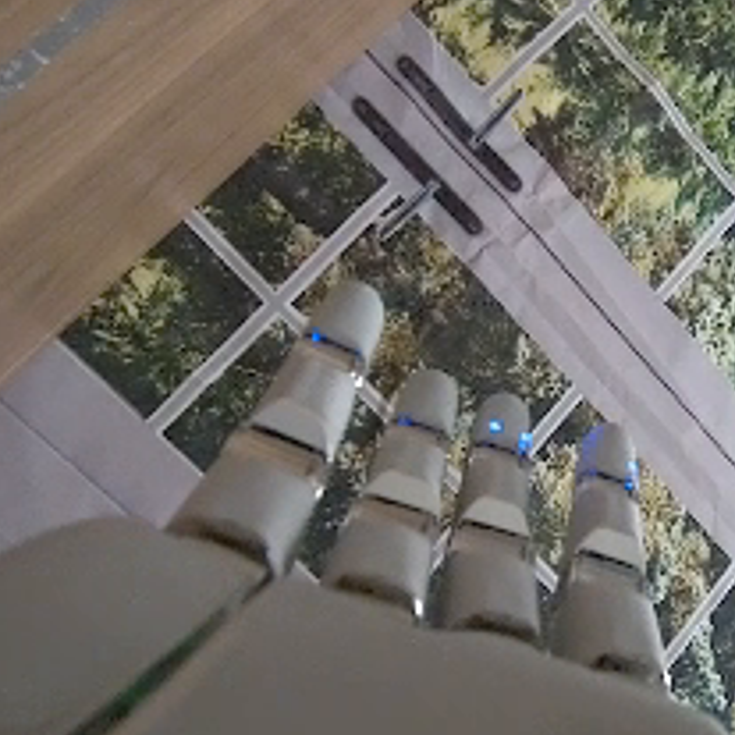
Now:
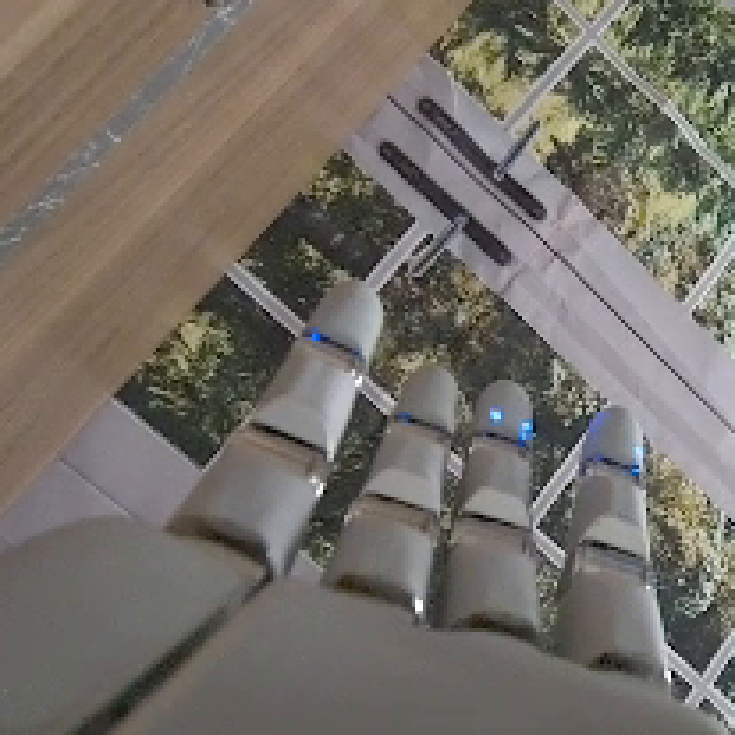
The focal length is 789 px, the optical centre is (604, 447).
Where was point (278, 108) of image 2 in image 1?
[238, 48]
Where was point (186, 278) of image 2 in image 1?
[138, 220]
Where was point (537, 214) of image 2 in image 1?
[513, 187]
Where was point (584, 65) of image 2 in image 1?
[572, 37]
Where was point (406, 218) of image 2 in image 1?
[376, 178]
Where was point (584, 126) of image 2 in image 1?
[567, 99]
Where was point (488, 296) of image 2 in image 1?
[455, 265]
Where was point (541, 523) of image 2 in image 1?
hidden
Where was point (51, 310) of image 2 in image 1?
out of view
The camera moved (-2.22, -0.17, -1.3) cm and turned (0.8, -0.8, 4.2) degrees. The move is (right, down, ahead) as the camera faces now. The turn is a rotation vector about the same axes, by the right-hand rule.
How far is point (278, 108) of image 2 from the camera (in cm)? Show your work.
Same point in image 1: (238, 48)
Lens distortion: small, but non-square pixels can throw off triangulation
Depth: about 45.3 cm
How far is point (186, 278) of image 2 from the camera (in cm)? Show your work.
Same point in image 1: (138, 220)
Lens distortion: small, but non-square pixels can throw off triangulation
Depth: about 51.2 cm
